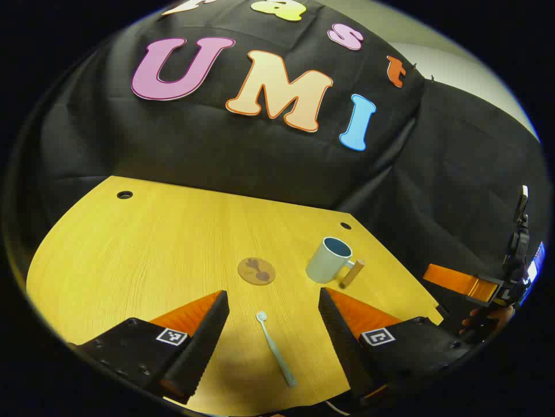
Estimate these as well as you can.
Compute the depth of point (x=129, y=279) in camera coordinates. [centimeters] 21.3 centimeters
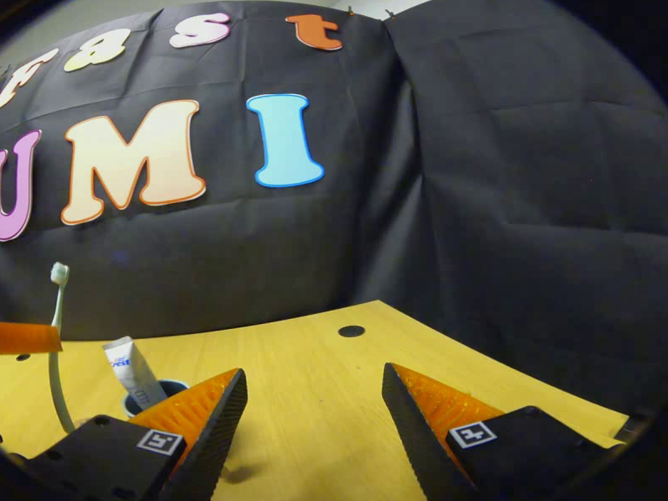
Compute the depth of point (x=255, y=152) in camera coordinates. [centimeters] 59.1 centimeters
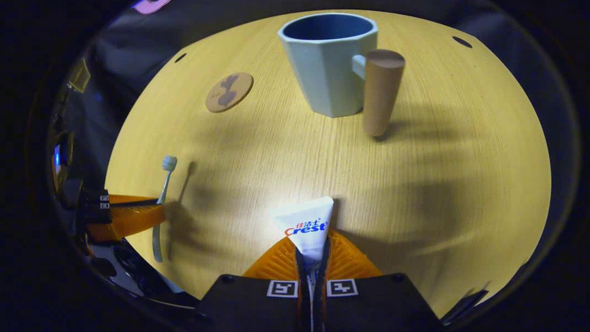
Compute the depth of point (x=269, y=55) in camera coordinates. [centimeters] 22.6 centimeters
